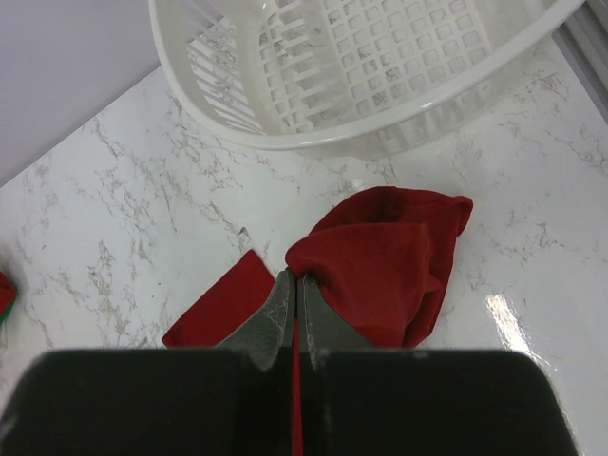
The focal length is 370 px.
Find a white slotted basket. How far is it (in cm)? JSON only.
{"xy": [359, 78], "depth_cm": 44.8}
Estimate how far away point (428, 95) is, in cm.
25.9
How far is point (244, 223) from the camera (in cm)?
50.0
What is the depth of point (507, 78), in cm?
34.0
